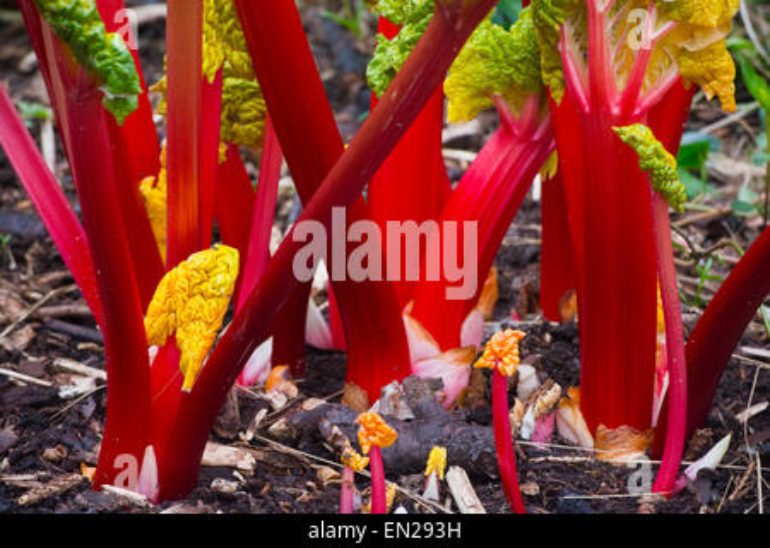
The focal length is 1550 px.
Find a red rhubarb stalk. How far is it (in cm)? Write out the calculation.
Location: (110, 288)
Edge pixels: (82, 76), (113, 480)
Size in pixels = √((113 - 82)² + (480 - 76)²) = 405 px
Actual size ≈ 19.3 cm
Depth = focal length · actual size / size in pixels = 1550 · 19.3 / 405 = 73.9 cm
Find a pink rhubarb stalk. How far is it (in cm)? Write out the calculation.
Location: (488, 211)
Edge pixels: (432, 334), (538, 98)
Size in pixels = √((538 - 432)² + (334 - 98)²) = 259 px
Actual size ≈ 14.6 cm
Depth = focal length · actual size / size in pixels = 1550 · 14.6 / 259 = 87.4 cm
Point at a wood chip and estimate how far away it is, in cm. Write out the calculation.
Location: (50, 488)
Edge pixels: (17, 502), (82, 476)
Size in pixels = √((82 - 17)² + (502 - 476)²) = 70 px
Actual size ≈ 3.5 cm
Depth = focal length · actual size / size in pixels = 1550 · 3.5 / 70 = 77.5 cm
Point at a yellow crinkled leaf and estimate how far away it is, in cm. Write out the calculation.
Location: (194, 305)
Edge pixels: (183, 389), (218, 245)
Size in pixels = √((218 - 183)² + (389 - 245)²) = 148 px
Actual size ≈ 7.4 cm
Depth = focal length · actual size / size in pixels = 1550 · 7.4 / 148 = 77.5 cm
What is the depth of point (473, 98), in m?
0.88
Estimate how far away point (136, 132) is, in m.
0.90
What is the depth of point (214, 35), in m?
0.85
